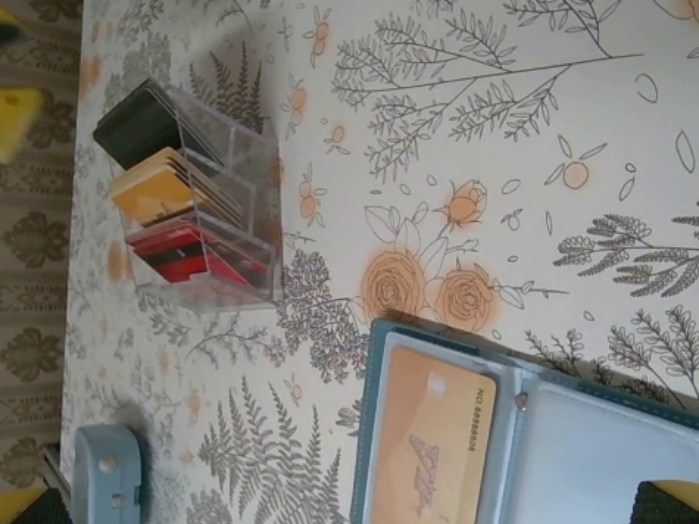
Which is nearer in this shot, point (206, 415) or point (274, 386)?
point (274, 386)

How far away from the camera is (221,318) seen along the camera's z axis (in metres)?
0.38

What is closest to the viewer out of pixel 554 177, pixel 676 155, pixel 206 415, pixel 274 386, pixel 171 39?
pixel 676 155

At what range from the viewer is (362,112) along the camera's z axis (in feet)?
0.93

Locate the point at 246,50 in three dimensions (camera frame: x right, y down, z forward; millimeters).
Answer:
(-65, -132, 367)

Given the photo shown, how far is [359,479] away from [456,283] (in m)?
0.11

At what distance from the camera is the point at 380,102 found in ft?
0.90

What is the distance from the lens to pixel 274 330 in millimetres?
335

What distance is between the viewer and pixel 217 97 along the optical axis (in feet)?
1.29

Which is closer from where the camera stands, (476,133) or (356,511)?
(476,133)

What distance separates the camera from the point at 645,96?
0.18m

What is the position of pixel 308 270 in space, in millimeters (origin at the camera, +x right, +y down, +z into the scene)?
(-22, 5, 312)

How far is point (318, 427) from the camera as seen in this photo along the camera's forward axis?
302 mm

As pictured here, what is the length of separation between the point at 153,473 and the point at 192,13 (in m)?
0.36

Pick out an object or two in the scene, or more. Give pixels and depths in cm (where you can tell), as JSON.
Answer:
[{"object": "tan-orange card", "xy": [427, 455], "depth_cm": 23.2}, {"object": "table", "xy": [577, 117], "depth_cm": 20.1}, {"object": "card holder", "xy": [607, 484], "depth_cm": 17.7}, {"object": "clear stand", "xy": [202, 205]}]

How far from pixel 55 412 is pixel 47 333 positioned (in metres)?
0.11

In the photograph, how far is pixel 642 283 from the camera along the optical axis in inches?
7.18

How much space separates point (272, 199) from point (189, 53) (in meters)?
0.16
